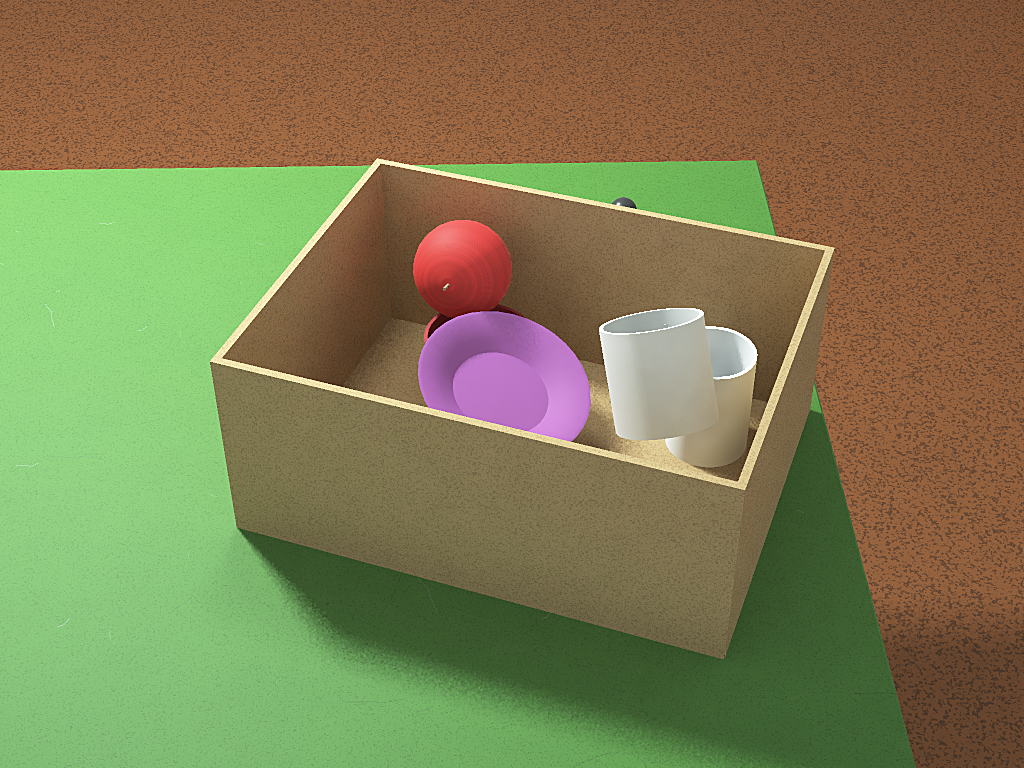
In camera coordinates, the plate at (505,374) has a depth of one hundred twenty-eight centimetres.
The mug at (659,374) lies at roughly one hundred fifteen centimetres from the camera.
In this image, the depth of the spot at pixel (507,494) is roughly one hundred thirteen centimetres.
When the spot at pixel (901,397) and the spot at pixel (539,524) are compared by distance to the camera, the closer is the spot at pixel (539,524).
Of the two, the spot at pixel (739,291) and the spot at pixel (54,48), the farther is the spot at pixel (54,48).
The spot at pixel (616,258) sits one hundred thirty-four centimetres from the camera.
